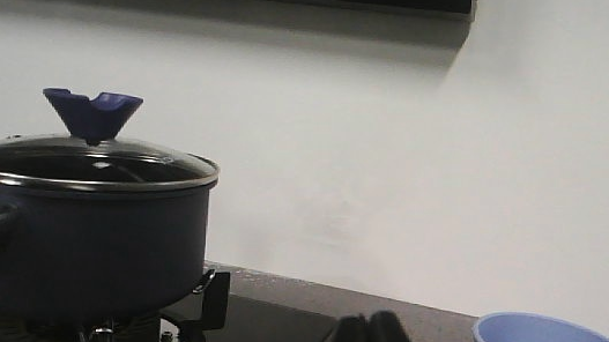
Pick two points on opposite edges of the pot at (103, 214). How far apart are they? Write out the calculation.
True size: about 15.3 cm
Edge pixels: (108, 94), (108, 319)
Apparent size = 319 - 94 = 225 px
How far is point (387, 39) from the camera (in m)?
0.604
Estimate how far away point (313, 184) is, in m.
0.646
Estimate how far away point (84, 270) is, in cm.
33.3
